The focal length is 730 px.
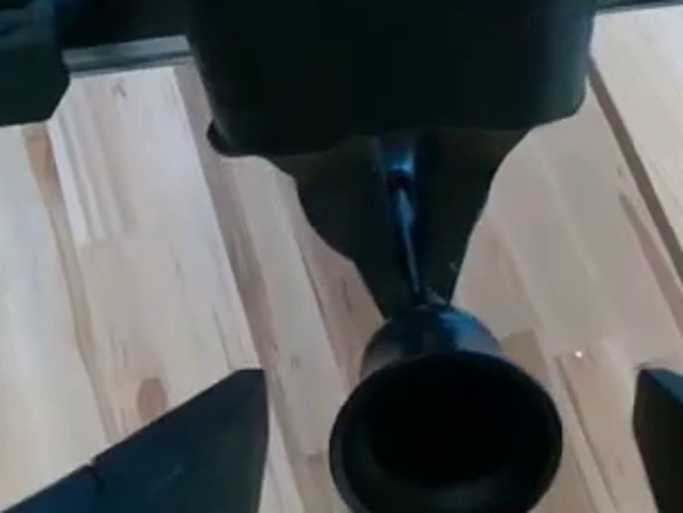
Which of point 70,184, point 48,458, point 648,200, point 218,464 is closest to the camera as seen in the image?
point 218,464

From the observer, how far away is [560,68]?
0.085 meters

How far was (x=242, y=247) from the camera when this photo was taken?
0.470 meters

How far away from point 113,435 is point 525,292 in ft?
0.877

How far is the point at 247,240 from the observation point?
0.471 meters

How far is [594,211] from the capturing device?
49.0 cm

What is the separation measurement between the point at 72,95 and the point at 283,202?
160mm

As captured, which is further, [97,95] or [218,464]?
[97,95]

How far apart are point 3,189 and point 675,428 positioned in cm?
46.7

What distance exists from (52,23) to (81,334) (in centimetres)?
33.7

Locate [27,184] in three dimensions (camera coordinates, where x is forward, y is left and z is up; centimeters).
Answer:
(47.7, 19.8, 4.5)

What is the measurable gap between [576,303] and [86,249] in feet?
1.034

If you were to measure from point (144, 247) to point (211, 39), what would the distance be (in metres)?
0.397

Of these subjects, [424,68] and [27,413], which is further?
[27,413]

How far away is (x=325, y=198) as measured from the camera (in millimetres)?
157

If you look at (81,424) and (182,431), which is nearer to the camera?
(182,431)

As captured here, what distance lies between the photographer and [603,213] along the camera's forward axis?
0.489 meters

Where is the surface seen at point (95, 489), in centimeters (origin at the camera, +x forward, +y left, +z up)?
(7.0, 2.3, -2.2)

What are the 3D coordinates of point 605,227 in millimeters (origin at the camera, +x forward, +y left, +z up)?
(485, -182, 20)

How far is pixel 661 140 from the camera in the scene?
0.343 meters

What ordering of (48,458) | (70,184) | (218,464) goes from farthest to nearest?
1. (70,184)
2. (48,458)
3. (218,464)

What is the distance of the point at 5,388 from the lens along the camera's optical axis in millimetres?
434

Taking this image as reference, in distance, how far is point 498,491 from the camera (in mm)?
118
